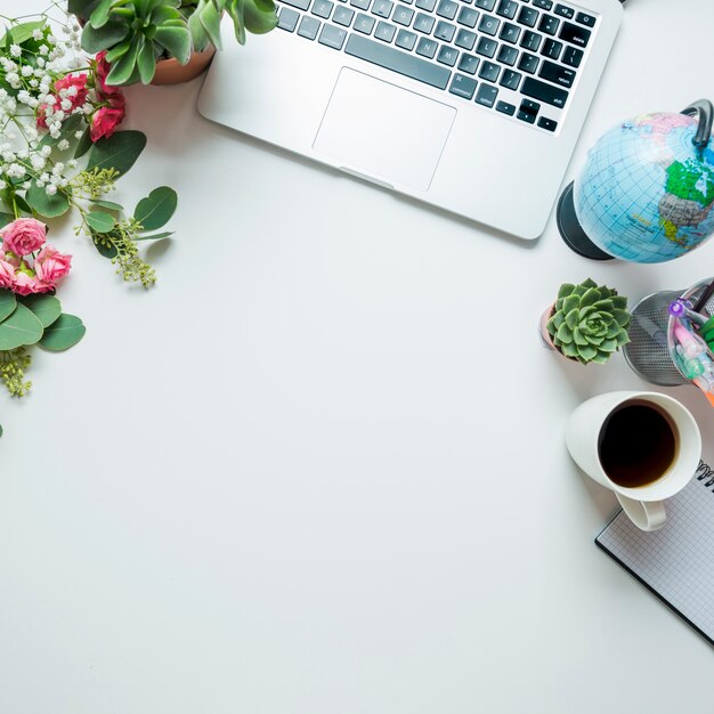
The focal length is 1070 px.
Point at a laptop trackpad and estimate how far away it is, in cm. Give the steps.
Location: (383, 130)
Endpoints: (326, 111), (441, 149)
Size in pixels = √((441 - 326)² + (149 - 111)²) = 121 px
Real size ≈ 10.2 cm
Distance = focal length × real size / size in pixels = 1070 × 10.2 / 121 = 90.2 cm
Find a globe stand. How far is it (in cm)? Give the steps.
Location: (575, 228)
Endpoints: (560, 194), (592, 259)
Size in pixels = √((592 - 560)² + (259 - 194)²) = 72 px
Real size ≈ 6.1 cm
Distance = focal length × real size / size in pixels = 1070 × 6.1 / 72 = 90.7 cm
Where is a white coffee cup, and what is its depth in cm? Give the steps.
Location: (654, 491)
Endpoints: (581, 404), (679, 491)
Size in pixels = √((679 - 581)² + (491 - 404)²) = 131 px
Real size ≈ 10.4 cm
Distance = focal length × real size / size in pixels = 1070 × 10.4 / 131 = 84.9 cm
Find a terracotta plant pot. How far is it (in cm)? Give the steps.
Location: (180, 70)
Endpoints: (152, 80), (214, 54)
Size in pixels = √((214 - 152)² + (80 - 54)²) = 67 px
Real size ≈ 5.6 cm
Distance = focal length × real size / size in pixels = 1070 × 5.6 / 67 = 89.4 cm
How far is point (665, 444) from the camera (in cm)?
86.8
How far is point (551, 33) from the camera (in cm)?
89.8
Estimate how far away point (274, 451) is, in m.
0.912
